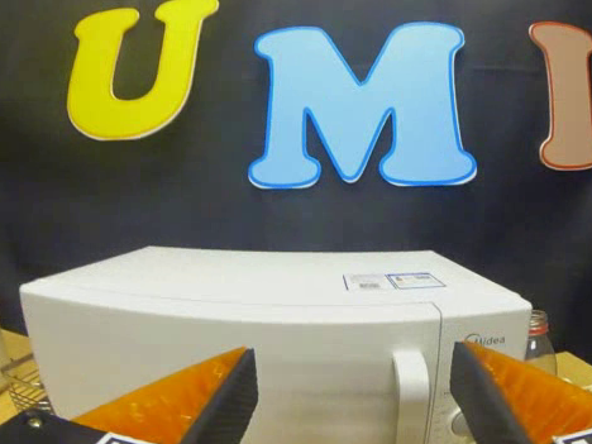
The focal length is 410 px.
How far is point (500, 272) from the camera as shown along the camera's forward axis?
0.590 metres

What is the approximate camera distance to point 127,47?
653 millimetres

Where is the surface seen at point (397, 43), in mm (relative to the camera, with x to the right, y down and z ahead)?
(156, -325, 588)

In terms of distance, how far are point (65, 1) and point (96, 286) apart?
781mm

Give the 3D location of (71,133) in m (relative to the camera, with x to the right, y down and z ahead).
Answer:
(-0.416, -0.172, 0.664)

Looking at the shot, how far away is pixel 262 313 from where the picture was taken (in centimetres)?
28.1

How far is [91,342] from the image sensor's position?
28.2 cm

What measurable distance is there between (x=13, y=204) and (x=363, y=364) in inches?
29.75

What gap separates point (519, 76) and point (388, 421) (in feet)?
2.004

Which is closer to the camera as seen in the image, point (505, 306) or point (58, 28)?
point (505, 306)

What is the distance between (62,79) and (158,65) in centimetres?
21.9

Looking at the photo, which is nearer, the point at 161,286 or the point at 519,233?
the point at 161,286

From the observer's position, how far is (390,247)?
0.596m

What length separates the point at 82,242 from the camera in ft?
2.211

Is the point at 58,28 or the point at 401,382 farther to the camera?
the point at 58,28

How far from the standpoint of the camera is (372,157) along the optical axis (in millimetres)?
593

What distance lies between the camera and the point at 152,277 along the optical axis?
14.40 inches

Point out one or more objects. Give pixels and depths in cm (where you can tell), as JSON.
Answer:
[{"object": "white microwave", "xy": [242, 324], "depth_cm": 27.6}, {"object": "control panel", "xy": [463, 438]}, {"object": "small wire rack", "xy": [27, 385]}, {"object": "red cap", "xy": [540, 328], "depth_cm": 29.1}]
